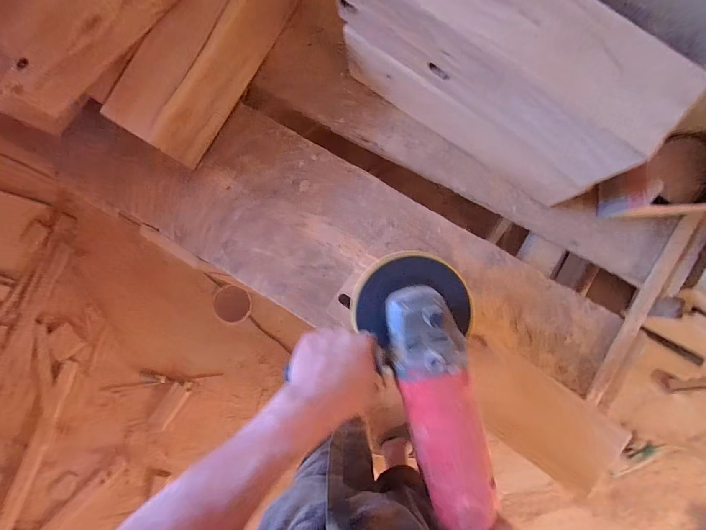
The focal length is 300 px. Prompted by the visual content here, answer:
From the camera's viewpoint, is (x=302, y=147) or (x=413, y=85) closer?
(x=413, y=85)

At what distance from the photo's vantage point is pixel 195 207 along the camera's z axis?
61.7cm

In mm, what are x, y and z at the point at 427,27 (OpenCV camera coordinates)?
(95, -304, 389)

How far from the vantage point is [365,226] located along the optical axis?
22.96 inches

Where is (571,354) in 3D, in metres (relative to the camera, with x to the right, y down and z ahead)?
(0.392, 0.160, 0.545)

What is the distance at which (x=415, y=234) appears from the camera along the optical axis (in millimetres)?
577

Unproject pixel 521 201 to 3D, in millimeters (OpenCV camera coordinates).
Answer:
(312, -117, 564)

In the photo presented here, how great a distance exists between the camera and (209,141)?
0.605m

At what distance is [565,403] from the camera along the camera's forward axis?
1.417 feet

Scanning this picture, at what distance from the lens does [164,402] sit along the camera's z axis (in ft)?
4.327

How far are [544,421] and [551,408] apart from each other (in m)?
0.020

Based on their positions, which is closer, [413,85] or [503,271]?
[413,85]

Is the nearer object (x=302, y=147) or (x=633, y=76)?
(x=633, y=76)

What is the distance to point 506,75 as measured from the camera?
14.43 inches

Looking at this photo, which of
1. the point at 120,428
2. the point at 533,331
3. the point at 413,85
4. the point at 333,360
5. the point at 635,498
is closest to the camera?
the point at 333,360

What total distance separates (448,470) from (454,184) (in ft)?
1.529

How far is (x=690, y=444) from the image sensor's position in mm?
1090

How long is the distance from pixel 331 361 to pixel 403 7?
1.451 feet

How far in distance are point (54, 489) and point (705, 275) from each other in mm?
2349

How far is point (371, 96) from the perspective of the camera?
594 mm

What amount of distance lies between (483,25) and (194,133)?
491 millimetres

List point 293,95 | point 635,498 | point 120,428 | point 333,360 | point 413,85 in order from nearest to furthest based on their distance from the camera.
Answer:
point 333,360, point 413,85, point 293,95, point 635,498, point 120,428

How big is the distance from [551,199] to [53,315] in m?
1.908
